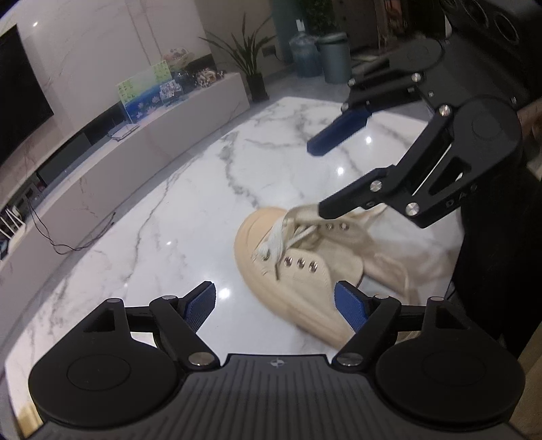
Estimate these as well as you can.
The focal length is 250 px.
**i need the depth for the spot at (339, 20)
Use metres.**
1.975 metres, roughly.

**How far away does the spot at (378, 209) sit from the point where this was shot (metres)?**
That's 0.357 metres.

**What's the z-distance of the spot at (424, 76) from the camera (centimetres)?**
Approximately 12.5 centimetres.

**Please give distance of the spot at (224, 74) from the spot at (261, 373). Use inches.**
Estimated: 74.9 inches.

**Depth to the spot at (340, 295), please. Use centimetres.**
The camera is 13.0 centimetres from the spot at (340, 295).

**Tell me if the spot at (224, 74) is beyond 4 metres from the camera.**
nope

